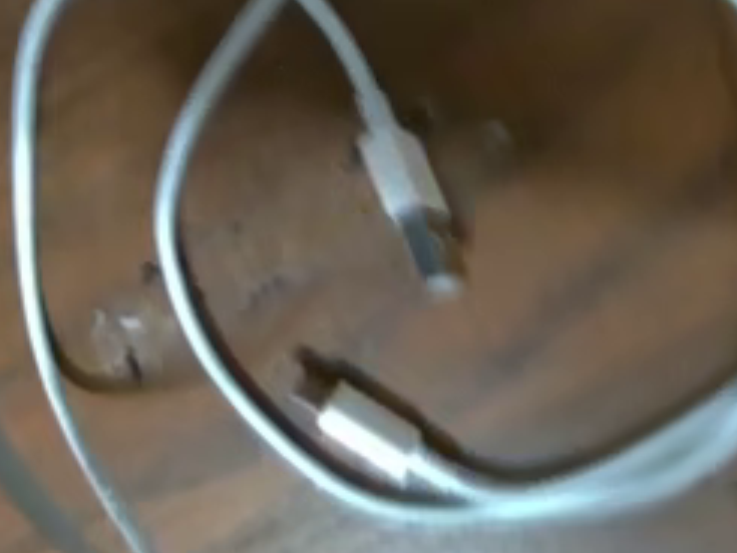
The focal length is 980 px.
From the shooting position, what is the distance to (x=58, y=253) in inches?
6.83

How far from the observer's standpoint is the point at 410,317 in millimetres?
168

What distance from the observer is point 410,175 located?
165mm

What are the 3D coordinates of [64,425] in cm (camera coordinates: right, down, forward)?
(-5.6, 2.7, 17.7)

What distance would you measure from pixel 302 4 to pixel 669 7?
0.195 ft

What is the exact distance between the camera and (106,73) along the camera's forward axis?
0.553 feet

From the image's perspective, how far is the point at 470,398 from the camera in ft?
0.553

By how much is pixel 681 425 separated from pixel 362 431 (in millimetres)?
53

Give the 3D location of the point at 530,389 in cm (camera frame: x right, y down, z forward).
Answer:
(2.7, 1.9, 16.7)

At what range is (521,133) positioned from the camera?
0.532ft

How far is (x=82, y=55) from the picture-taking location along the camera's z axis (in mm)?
169

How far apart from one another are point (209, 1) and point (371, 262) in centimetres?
5.3

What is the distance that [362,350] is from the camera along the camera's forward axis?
0.556 ft

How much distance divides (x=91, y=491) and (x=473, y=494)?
0.228ft

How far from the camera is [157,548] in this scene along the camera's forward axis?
0.584 feet

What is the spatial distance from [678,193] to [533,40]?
3.4 cm

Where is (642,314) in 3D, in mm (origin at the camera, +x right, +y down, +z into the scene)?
(45, 6, 164)

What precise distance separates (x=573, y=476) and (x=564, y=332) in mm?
25
